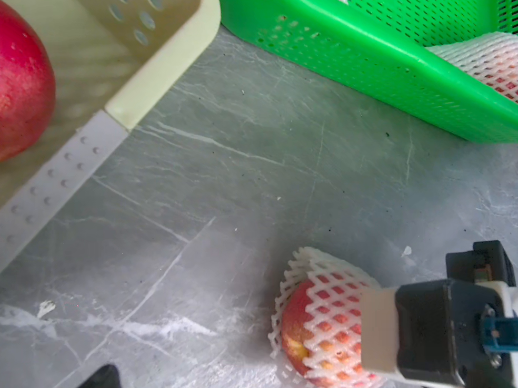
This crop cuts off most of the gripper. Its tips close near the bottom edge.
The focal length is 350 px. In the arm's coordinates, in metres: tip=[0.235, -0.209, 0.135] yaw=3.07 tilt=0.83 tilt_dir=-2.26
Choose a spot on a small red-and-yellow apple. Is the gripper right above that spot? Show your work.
Small red-and-yellow apple: at (297, 340)
Where the gripper would land: (181, 314)
Offset right in the picture ≈ 0.052 m
Offset up in the picture ≈ -0.011 m
Picture right, in the arm's axes = (cos(yaw), sin(yaw)) = (cos(3.07), sin(3.07)) = (-0.997, 0.072)
Picture up, in the arm's axes = (-sin(yaw), cos(yaw)) = (-0.072, -0.997)
Move = offset right · picture right + offset up · picture up = 0.052 · (-0.997, 0.072) + (-0.011) · (-0.072, -0.997) = (-0.051, 0.015) m
Goal = tip + move = (0.235, -0.209) + (-0.051, 0.015) = (0.184, -0.194) m
Length of the move = √((-0.051)² + 0.015²) = 0.053 m
Lined up (within 0.02 m)? 0.053 ≥ 0.02, so no
